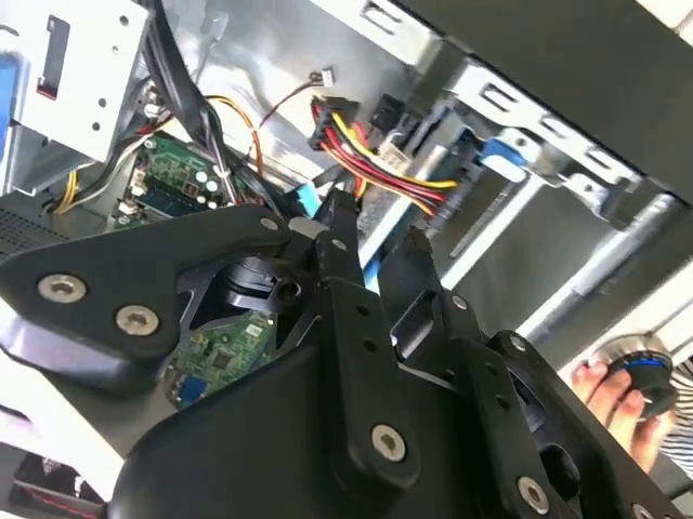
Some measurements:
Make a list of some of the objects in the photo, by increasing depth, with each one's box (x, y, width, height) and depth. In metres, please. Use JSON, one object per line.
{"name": "black cable bundle", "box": [138, 0, 164, 219], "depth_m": 0.196}
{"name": "black cable bundle", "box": [70, 137, 68, 71], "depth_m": 0.319}
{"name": "green circuit board", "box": [112, 135, 162, 274], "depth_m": 0.327}

